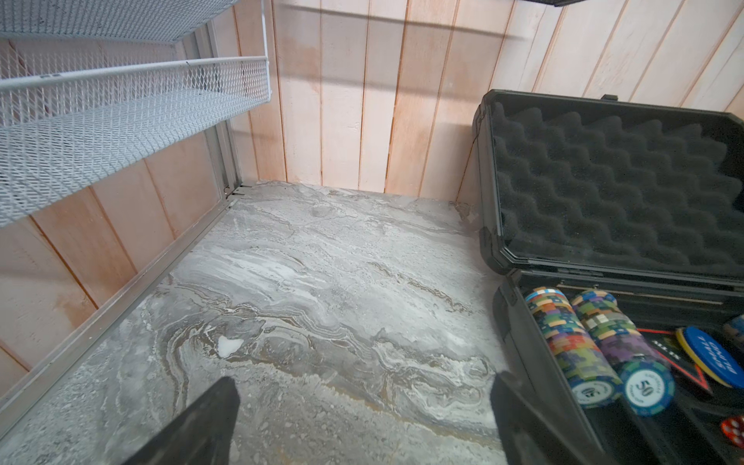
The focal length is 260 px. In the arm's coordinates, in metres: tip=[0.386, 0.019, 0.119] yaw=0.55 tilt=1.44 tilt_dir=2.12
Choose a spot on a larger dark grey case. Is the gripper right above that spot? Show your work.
Larger dark grey case: at (612, 181)
Where the gripper would land: below the image
Gap right in the image ≈ 0.290 m
Gap up in the image ≈ 0.238 m
Image right, in the arm's axes = (cos(yaw), sin(yaw)) = (cos(0.55), sin(0.55)) = (0.853, 0.523)
Image up, in the arm's axes = (-sin(yaw), cos(yaw)) = (-0.523, 0.853)
Move = gap right × image right + gap up × image up = 0.290 × (0.853, 0.523) + 0.238 × (-0.523, 0.853) = (0.123, 0.355) m
Target = tip + move = (0.386, 0.019) + (0.123, 0.355) = (0.509, 0.374) m
Length of the move = √(0.123² + 0.355²) = 0.376 m
Lined up (within 0.02 m)? 0.376 ≥ 0.02, so no
